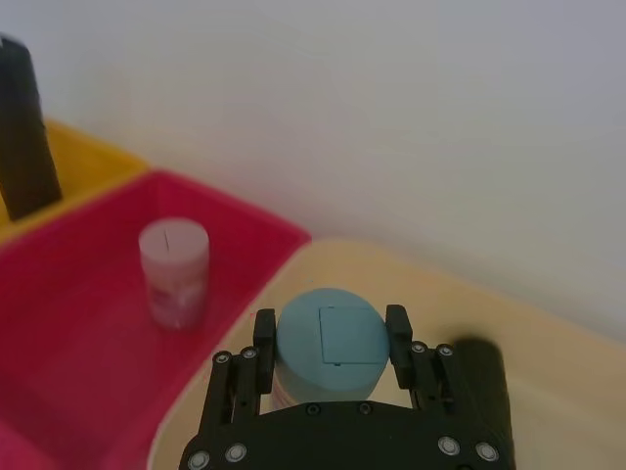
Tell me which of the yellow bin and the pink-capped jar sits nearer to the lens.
the pink-capped jar
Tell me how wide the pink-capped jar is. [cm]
4.5cm
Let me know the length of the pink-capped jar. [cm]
8.9cm
